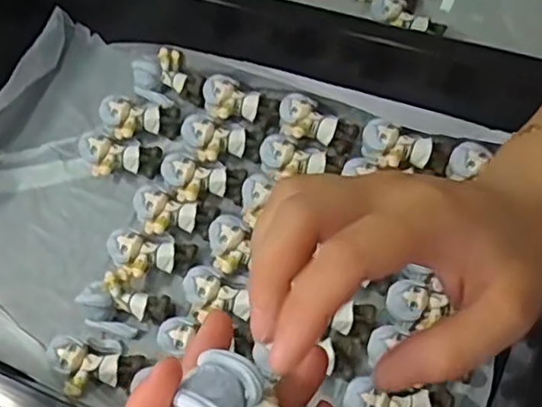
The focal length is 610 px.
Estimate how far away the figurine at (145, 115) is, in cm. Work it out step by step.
Opposite edges: (98, 113), (182, 117)
True size ≈ 6.6 cm
Apparent size = √((182 - 98)² + (117 - 113)²) = 84 px
Distance from the camera = focal length · true size / apparent size = 610 · 6.6 / 84 = 47.9 cm
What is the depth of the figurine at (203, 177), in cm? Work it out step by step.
Opposite edges: (160, 169), (241, 192)
True size ≈ 6.2 cm
Apparent size = √((241 - 160)² + (192 - 169)²) = 84 px
Distance from the camera = focal length · true size / apparent size = 610 · 6.2 / 84 = 45.0 cm
